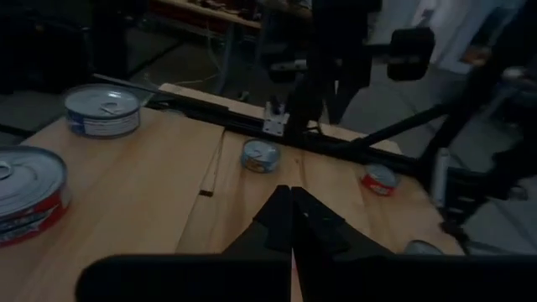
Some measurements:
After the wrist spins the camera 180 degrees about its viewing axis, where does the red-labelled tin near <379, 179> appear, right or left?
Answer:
Left
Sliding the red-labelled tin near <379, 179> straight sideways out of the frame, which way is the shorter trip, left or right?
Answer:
Right
